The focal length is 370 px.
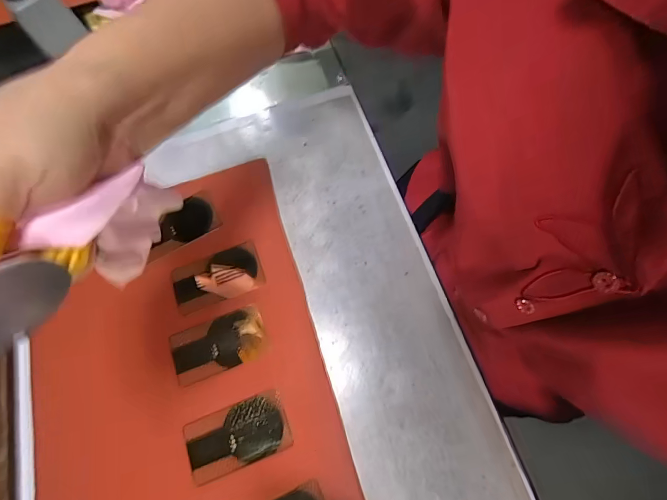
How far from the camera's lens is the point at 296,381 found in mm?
325

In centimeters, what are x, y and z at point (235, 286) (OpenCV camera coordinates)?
(-9.4, 3.5, 35.6)

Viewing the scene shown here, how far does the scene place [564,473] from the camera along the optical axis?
3.421 feet

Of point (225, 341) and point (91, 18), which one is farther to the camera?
point (91, 18)

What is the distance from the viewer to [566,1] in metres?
0.149

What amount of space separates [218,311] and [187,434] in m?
0.105

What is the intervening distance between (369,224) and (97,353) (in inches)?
11.50

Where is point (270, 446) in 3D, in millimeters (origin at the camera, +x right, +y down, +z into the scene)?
(-52, 162, 307)

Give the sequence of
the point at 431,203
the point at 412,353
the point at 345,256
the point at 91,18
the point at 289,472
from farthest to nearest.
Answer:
the point at 91,18 → the point at 431,203 → the point at 345,256 → the point at 412,353 → the point at 289,472

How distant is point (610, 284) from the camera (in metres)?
0.197

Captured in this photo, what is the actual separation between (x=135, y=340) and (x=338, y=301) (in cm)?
19.5

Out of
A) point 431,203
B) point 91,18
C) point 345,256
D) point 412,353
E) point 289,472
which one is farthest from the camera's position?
point 91,18

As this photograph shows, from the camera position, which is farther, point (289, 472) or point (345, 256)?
point (345, 256)

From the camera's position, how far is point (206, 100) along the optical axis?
0.227 metres

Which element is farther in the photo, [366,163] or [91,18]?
[91,18]

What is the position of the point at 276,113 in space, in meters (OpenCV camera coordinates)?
(-0.065, -0.155, 0.422)

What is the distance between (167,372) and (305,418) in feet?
0.431

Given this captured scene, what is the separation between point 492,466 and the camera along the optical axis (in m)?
0.300

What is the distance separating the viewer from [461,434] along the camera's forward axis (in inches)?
12.06

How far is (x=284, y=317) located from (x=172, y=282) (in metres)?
0.116

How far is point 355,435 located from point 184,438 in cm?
14.4

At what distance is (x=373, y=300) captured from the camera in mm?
352

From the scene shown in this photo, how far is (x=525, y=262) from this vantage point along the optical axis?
0.756 feet
